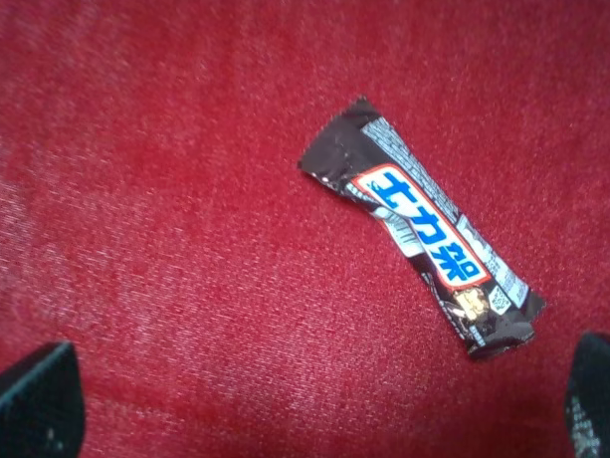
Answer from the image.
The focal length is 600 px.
What distance is pixel (453, 388) from the camera at?
Answer:
256 mm
What's the camera's distance to the red velvety table at (164, 186)?
Answer:
244 mm
distance from camera to pixel (269, 176)?
Answer:
251 mm
How far into the scene is pixel (539, 82), counting from the camera?
Answer:
270 mm
Tell me how far into the scene pixel (201, 252) sits, measured from the camera.
Answer:
245 mm
How long would a straight line from pixel (313, 192) to the red velvety table at (164, 186) be?
Answer:
61 mm
Judge whether pixel (376, 84) lies more than 200 mm away from the camera. (Y/N)
Answer:
Y
